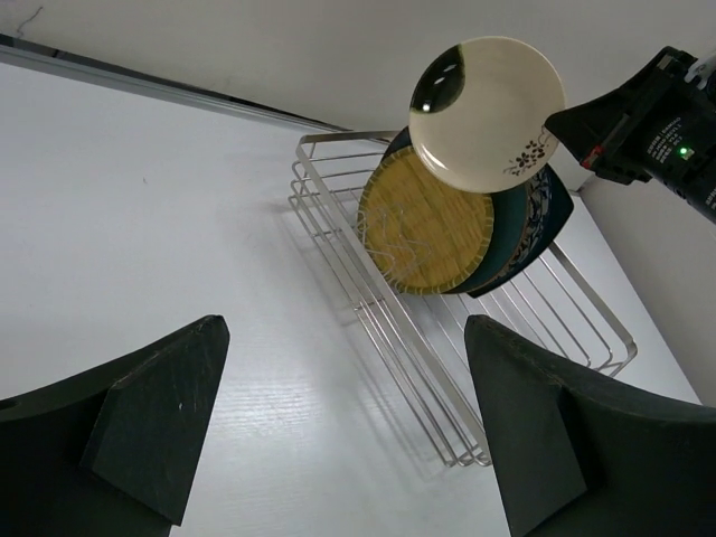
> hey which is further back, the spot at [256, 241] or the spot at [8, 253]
the spot at [256, 241]
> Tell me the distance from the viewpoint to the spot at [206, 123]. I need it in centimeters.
59.2 centimetres
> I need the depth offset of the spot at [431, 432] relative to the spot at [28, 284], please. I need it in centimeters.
9.4 centimetres
